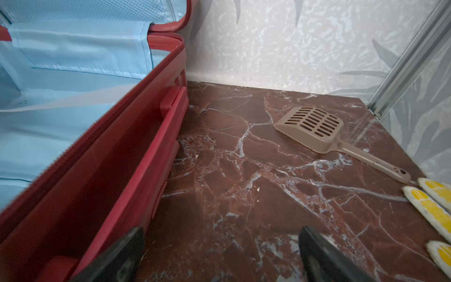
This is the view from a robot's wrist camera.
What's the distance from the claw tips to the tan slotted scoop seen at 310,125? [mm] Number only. 245
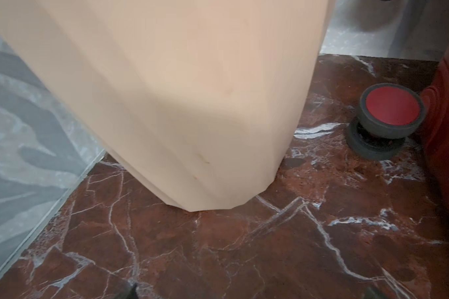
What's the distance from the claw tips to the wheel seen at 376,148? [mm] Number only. 192
